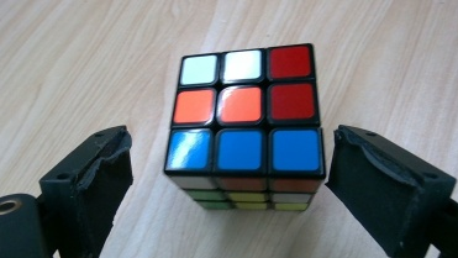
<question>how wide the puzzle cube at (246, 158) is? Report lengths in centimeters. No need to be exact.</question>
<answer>About 5 cm</answer>
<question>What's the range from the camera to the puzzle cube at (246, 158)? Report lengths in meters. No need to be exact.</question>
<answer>About 0.09 m</answer>
